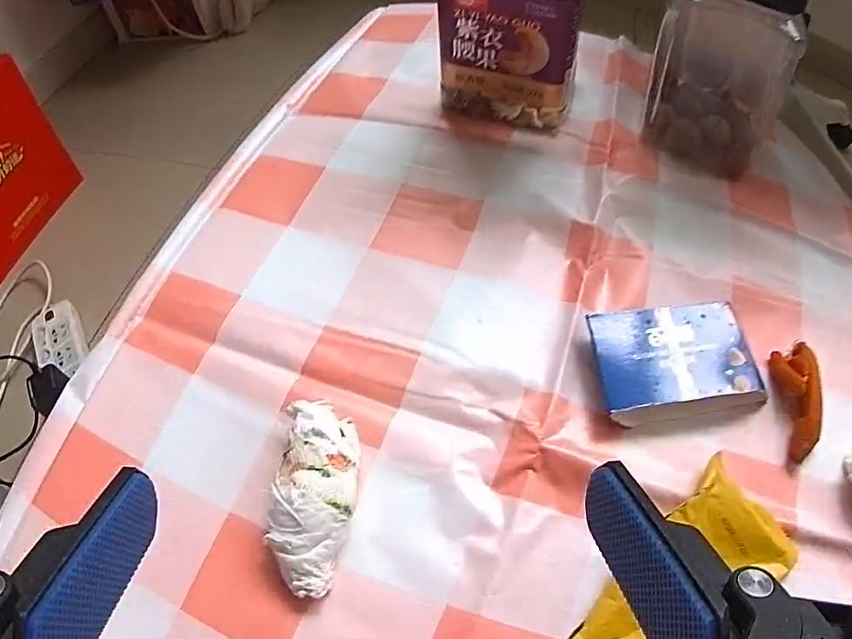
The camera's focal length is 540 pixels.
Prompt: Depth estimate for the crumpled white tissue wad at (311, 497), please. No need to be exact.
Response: 21 cm.

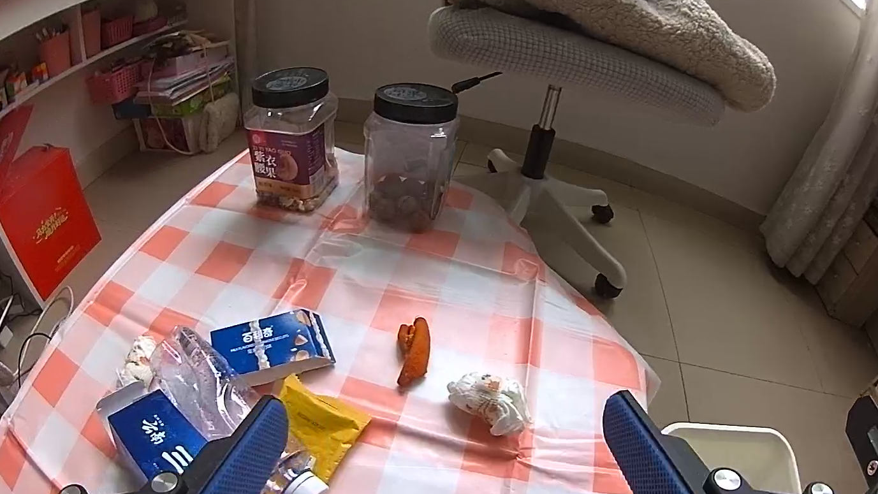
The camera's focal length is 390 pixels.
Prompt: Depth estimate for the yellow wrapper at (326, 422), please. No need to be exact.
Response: 28 cm.

